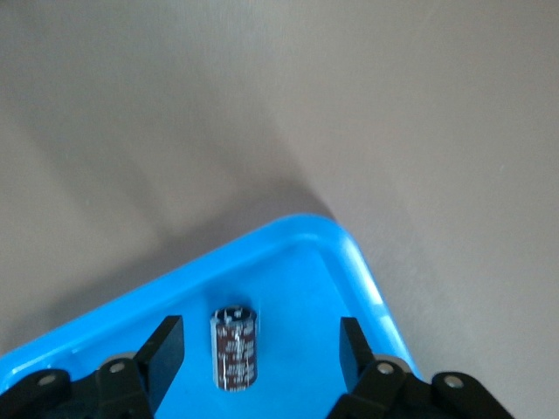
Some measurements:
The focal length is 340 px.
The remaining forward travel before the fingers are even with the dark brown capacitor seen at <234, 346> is 4.1 cm.
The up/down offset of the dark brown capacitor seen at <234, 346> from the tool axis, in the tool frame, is 2.4 cm down.
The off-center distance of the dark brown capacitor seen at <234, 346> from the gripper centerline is 1.9 cm left.
